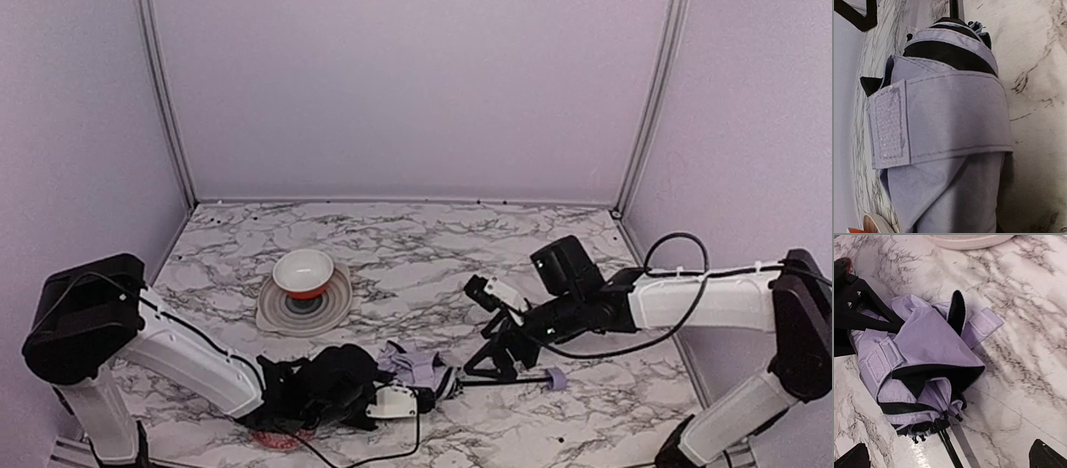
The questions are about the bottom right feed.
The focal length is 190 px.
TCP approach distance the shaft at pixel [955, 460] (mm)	39
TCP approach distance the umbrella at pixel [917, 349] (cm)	7.3
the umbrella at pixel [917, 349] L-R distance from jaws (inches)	left by 1.0
